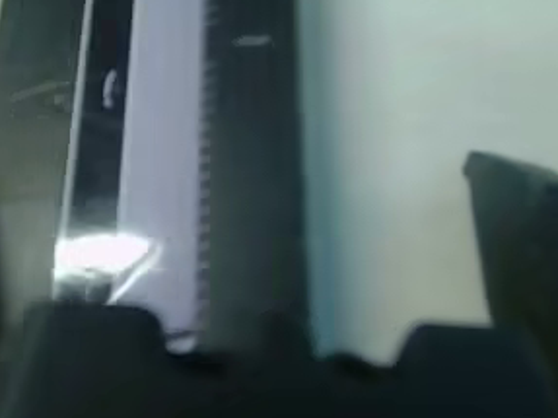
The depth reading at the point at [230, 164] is 0.099 m.
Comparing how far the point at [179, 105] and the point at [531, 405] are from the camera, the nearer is the point at [531, 405].
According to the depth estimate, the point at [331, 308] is 0.123 m from the camera.
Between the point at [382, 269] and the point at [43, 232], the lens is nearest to the point at [43, 232].
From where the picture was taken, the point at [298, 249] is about 0.093 m away.
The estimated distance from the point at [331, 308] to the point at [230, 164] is 0.042 m.
